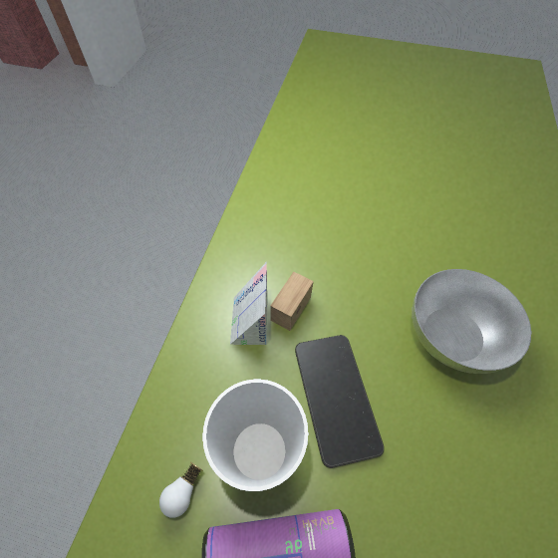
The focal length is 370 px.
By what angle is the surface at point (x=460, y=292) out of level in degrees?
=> 54°.
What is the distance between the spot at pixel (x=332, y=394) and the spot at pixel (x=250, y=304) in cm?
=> 14.5 centimeters.
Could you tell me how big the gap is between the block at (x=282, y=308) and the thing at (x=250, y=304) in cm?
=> 0.5 centimeters.
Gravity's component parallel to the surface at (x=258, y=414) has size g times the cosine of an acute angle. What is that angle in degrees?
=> 7°.
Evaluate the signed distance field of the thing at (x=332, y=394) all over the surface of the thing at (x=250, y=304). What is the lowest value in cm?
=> 3.8 centimeters.
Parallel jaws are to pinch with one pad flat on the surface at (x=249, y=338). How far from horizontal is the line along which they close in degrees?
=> 0°.
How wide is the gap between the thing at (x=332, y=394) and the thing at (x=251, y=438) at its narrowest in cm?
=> 3.3 centimeters.
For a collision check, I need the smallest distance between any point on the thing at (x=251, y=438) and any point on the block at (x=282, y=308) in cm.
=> 11.4 centimeters.
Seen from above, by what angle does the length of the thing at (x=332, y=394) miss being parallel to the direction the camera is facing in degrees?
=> 13°.
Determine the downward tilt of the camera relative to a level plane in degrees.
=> 57°.
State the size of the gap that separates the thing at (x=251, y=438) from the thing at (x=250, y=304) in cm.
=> 8.5 centimeters.
